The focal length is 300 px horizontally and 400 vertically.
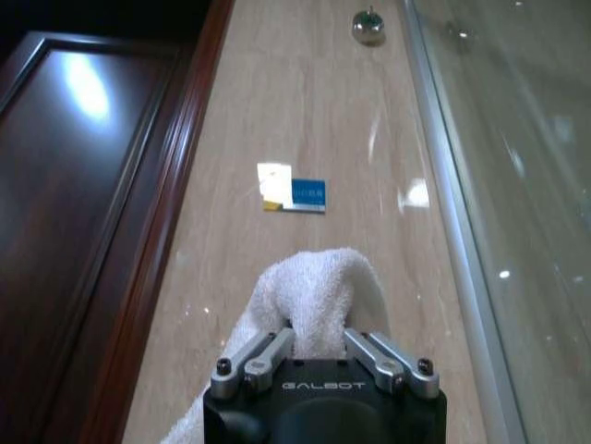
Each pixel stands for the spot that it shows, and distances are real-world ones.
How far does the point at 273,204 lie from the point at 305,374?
38.7 cm

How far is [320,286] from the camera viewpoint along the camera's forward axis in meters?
0.18

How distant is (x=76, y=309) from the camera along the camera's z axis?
54.4 centimetres

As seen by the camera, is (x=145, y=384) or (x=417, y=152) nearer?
(x=145, y=384)

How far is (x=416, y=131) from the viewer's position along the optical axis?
0.59 m

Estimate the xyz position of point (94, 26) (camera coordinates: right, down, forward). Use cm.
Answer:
(-63.3, -47.2, 92.7)

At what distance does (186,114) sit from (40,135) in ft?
1.40

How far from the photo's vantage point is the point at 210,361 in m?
0.40

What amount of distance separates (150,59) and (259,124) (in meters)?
0.49

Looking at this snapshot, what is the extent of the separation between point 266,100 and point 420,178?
13.00 inches

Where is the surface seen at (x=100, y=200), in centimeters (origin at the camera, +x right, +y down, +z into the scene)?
(-42.5, -4.4, 64.0)

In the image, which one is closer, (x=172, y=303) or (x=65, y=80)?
(x=172, y=303)

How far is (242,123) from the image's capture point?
59.9 cm

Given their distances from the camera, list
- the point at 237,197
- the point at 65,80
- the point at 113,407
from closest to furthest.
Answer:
the point at 113,407
the point at 237,197
the point at 65,80

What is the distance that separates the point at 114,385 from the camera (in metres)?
0.38

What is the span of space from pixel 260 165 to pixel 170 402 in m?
0.32

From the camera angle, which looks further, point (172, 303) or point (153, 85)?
point (153, 85)

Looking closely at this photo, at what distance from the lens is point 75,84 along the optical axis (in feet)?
2.62

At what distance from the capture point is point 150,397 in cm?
38.1

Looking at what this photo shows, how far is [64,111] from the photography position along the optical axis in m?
0.75

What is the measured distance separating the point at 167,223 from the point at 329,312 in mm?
376

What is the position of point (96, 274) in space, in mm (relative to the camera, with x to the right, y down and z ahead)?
(-390, 68, 577)

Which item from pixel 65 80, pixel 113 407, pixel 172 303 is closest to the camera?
pixel 113 407
